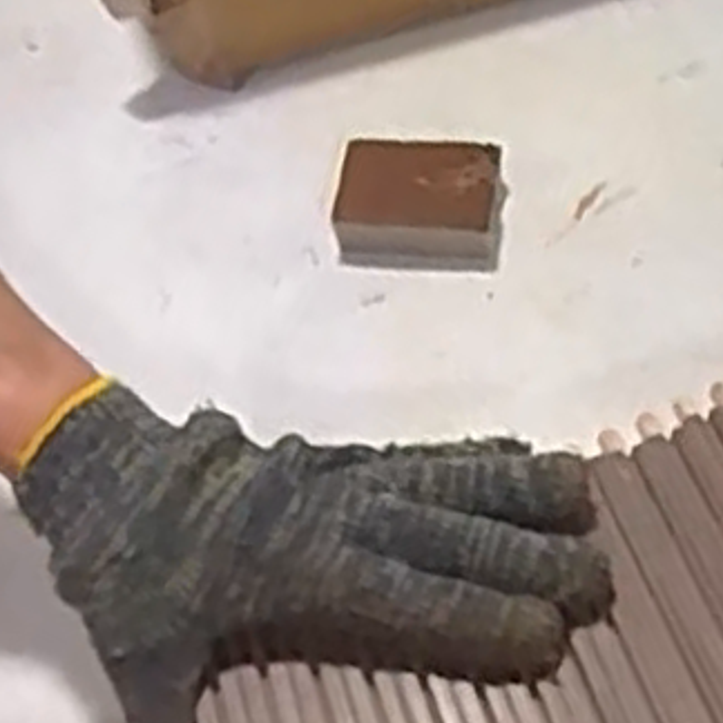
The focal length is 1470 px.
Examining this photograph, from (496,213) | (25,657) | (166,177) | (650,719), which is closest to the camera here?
(650,719)

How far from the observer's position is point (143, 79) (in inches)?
29.17

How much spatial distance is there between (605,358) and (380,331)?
95mm

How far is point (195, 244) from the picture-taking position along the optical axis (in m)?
0.67

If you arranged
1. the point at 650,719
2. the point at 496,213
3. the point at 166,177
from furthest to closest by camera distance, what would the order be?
the point at 166,177
the point at 496,213
the point at 650,719

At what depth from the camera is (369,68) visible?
2.385ft

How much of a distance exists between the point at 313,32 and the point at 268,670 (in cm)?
36.7

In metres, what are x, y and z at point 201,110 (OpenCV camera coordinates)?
(-0.079, -0.124, 0.720)

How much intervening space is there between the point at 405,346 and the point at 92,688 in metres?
0.18

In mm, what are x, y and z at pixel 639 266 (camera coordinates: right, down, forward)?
(120, -41, 631)

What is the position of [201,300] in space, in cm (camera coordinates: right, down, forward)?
(-7.0, -2.7, 64.8)

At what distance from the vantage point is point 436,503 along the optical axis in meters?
0.48

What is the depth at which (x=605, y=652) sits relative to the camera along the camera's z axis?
0.47 m

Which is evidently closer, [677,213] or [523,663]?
[523,663]

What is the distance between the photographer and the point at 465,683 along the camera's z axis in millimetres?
463

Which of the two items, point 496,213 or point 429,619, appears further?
point 496,213

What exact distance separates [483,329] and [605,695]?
7.73 inches

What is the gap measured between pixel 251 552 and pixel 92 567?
0.166 ft

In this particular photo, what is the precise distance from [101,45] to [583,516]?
0.40 m

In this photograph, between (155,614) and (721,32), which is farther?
(721,32)

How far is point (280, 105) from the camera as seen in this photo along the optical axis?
0.71 metres

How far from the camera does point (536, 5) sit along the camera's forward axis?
0.74 m

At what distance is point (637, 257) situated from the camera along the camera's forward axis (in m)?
0.63
